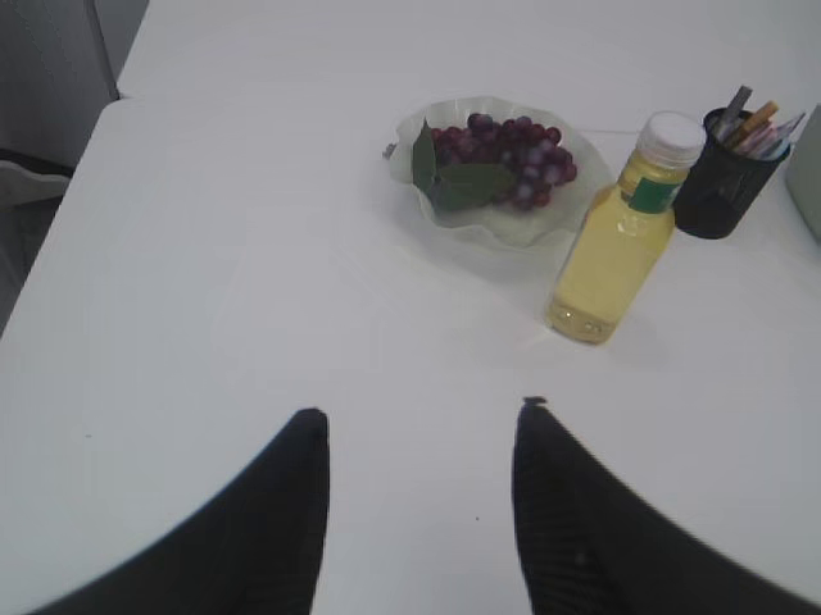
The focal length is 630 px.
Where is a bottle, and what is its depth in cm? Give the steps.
Position in the image: (625, 233)
Edge pixels: (589, 209), (666, 243)
Span in the image = √((666 - 589)² + (243 - 209)²) = 84 px
True span ≈ 5.9 cm
Depth = focal length · true span / span in the image = 630 · 5.9 / 84 = 44.2 cm
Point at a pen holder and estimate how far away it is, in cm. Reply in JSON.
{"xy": [725, 180], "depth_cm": 58.7}
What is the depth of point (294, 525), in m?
0.091
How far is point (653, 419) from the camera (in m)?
0.502
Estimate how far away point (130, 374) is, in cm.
47.7
